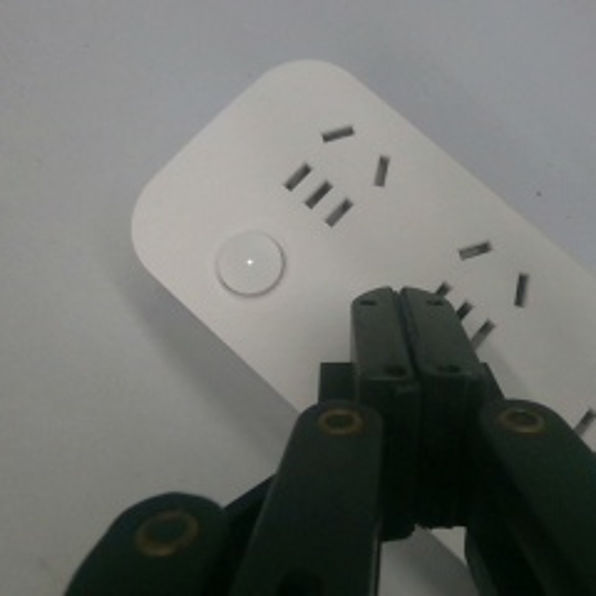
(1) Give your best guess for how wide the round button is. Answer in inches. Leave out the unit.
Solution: 0.6
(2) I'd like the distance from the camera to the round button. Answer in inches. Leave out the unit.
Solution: 4.7
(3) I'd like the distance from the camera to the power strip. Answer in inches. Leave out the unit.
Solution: 4.8
